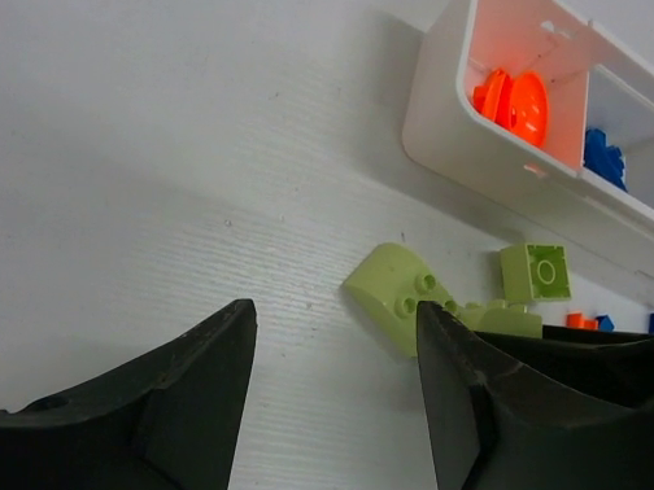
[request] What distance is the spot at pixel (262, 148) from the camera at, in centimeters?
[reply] Approx. 23.5 cm
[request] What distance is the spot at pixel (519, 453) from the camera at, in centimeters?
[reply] Approx. 5.9 cm
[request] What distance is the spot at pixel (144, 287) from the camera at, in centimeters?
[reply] Approx. 20.2 cm
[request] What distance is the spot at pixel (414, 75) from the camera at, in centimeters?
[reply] Approx. 28.2 cm
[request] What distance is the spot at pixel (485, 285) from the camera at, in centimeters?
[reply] Approx. 27.4 cm
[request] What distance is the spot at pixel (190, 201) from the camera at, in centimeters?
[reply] Approx. 21.6 cm
